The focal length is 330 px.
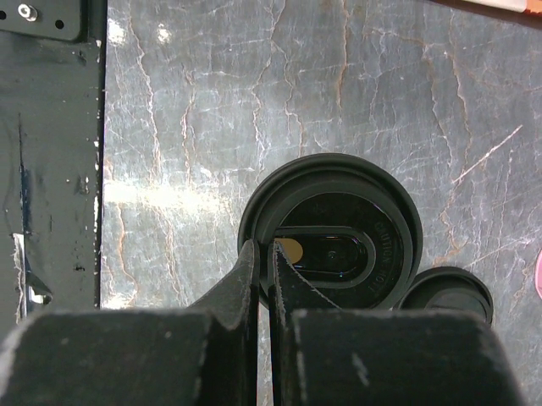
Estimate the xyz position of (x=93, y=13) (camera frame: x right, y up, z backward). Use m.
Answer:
(-0.131, 0.141, -0.243)

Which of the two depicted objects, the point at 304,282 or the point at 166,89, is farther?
the point at 166,89

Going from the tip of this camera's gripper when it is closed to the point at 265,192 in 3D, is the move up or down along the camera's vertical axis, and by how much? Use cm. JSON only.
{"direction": "up", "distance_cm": 2.6}

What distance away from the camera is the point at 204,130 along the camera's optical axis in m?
0.27

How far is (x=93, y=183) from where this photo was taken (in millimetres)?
274

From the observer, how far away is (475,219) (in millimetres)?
285

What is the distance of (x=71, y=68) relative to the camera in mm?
251

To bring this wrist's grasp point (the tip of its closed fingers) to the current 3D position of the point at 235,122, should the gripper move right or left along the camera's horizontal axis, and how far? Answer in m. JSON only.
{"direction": "left", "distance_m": 0.025}

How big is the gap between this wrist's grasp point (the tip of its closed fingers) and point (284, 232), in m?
0.01

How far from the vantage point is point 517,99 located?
26.0 centimetres

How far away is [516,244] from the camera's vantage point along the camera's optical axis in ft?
0.95

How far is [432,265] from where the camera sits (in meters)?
0.29

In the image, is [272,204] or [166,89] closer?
[272,204]

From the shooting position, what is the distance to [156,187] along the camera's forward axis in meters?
0.28

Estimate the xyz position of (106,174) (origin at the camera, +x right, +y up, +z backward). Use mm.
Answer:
(-135, 24, -273)

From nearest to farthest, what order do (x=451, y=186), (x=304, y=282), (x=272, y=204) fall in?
(x=304, y=282), (x=272, y=204), (x=451, y=186)

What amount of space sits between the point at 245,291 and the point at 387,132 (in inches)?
8.64

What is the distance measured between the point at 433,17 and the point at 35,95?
310 mm

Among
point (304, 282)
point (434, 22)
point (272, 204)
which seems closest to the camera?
point (304, 282)

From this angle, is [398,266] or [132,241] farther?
[132,241]

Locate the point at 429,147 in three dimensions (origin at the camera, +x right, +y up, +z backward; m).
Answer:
(0.131, 0.046, -0.269)

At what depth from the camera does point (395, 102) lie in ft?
0.85

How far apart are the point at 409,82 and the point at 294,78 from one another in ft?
0.30

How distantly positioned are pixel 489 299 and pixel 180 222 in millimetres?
283

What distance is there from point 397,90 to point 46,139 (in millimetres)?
282

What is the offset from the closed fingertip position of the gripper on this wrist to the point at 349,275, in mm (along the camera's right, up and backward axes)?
(41, -14, -12)

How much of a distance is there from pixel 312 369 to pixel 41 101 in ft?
1.00
